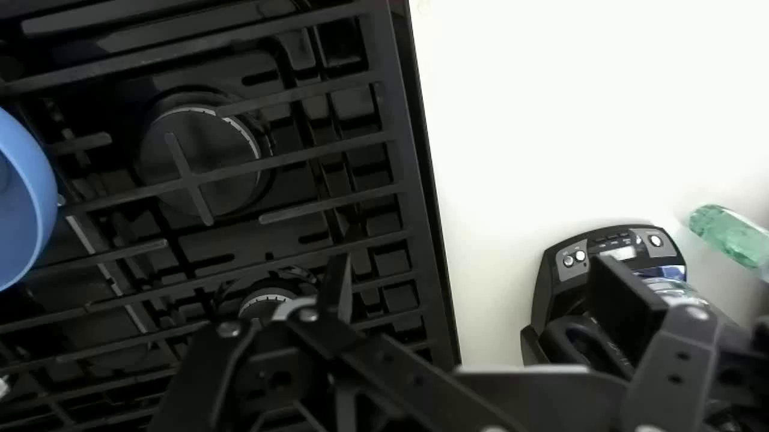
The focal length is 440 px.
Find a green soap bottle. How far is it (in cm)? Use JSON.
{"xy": [730, 233], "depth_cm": 44.6}
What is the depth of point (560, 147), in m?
0.444
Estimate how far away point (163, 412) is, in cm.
8.3
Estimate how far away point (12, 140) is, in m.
0.306
